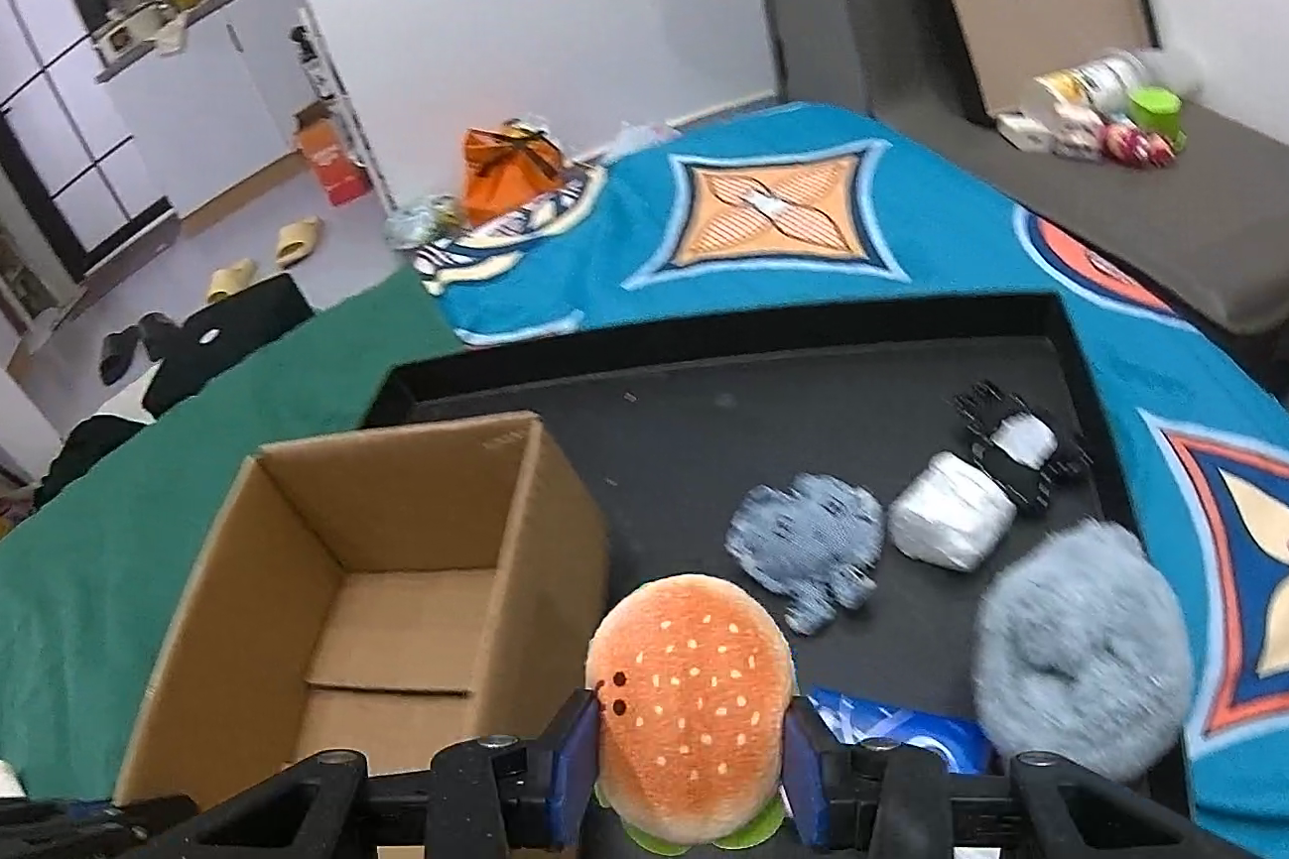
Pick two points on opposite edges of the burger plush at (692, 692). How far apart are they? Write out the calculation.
Actual size ~ 4.8 cm
Edge pixels: (682, 576), (706, 842)
Apparent size = sqrt((706 - 682)**2 + (842 - 576)**2) = 267 px
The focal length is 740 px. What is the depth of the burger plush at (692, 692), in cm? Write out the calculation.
Depth = focal length * actual size / apparent size = 740 * 4.8 / 267 = 13.3 cm
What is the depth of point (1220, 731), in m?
0.23
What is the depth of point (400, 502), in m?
0.31
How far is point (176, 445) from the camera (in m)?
0.51
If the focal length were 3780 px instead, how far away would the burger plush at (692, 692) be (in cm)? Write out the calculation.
Depth = focal length * actual size / apparent size = 3780 * 4.8 / 267 = 68.0 cm
